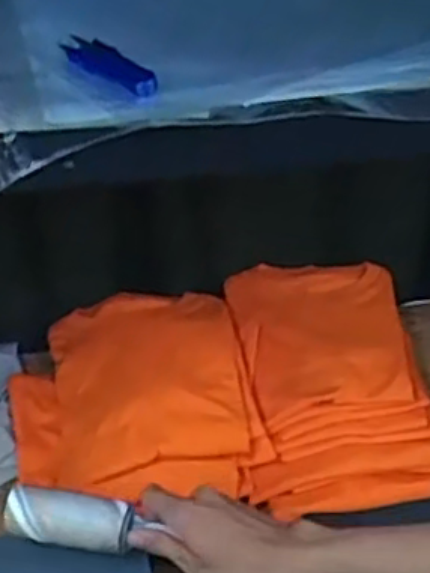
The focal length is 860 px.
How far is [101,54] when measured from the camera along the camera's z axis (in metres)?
0.618

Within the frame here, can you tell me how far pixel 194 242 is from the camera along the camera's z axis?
0.996 m

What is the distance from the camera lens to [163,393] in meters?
0.913

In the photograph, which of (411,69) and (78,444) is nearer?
(411,69)

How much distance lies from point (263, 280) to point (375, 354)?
196mm

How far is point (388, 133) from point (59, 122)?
0.691 ft

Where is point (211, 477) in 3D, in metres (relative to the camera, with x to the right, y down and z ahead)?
(-0.004, 0.196, 0.876)

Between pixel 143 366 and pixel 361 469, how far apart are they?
0.256 m

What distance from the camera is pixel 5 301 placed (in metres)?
1.066

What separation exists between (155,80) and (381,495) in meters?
0.509

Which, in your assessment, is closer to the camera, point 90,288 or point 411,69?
point 411,69

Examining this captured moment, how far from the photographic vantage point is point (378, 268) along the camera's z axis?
1.048 metres

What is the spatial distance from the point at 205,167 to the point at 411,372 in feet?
1.360

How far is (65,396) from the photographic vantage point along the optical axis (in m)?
0.971

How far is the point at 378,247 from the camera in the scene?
103.2 cm

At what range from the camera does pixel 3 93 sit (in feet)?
1.952

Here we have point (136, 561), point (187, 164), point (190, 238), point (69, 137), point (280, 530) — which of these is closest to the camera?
point (69, 137)

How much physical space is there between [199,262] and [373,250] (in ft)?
0.684

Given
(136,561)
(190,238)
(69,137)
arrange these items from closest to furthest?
(69,137), (136,561), (190,238)

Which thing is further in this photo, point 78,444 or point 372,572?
point 78,444

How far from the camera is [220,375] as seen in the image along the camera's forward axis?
3.026 feet

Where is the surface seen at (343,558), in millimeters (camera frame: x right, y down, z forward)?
(97, 206, 633)

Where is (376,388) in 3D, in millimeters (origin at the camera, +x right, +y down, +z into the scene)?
(171, 108, 904)
